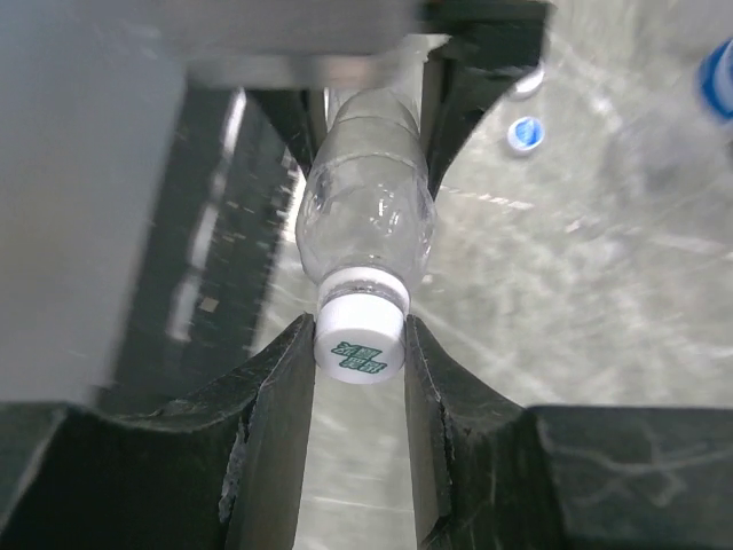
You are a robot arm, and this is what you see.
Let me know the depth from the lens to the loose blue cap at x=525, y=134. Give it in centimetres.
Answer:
~40 centimetres
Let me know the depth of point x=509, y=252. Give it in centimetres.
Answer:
~41 centimetres
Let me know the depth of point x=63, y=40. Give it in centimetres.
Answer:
~41 centimetres
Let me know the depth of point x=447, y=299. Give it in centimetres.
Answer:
~40 centimetres
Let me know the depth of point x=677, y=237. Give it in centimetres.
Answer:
~41 centimetres
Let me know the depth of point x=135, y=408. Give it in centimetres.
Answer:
~38 centimetres
